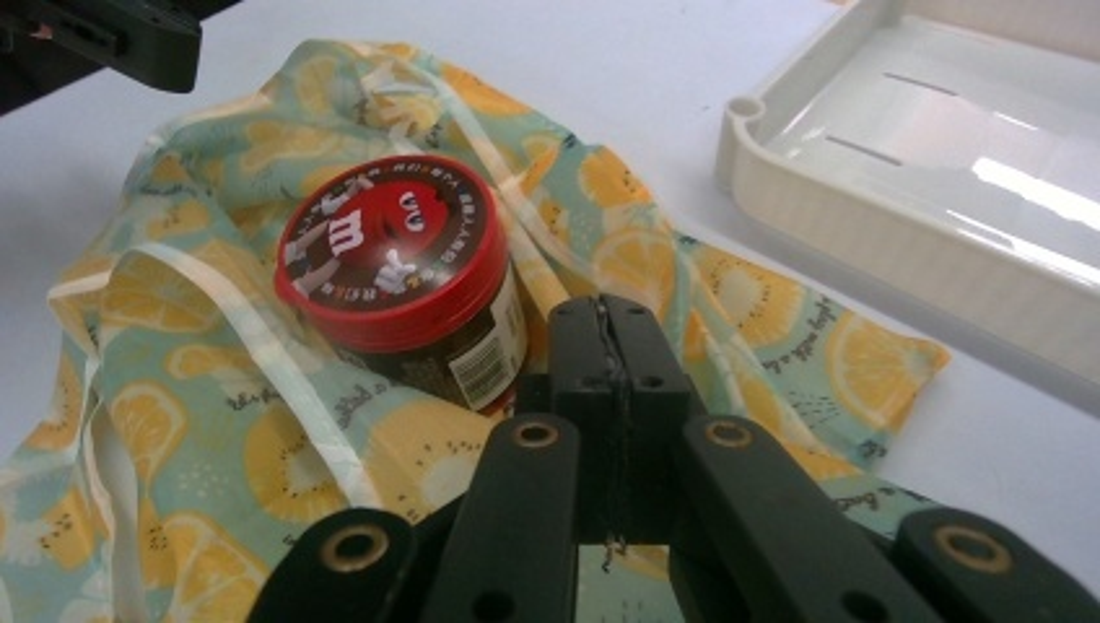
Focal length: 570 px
Relative to the camera, what is the 3D location of the jar? Give three values in inches along the axes x right, y down, z forward.
(-1.6, -0.4, 5.9)
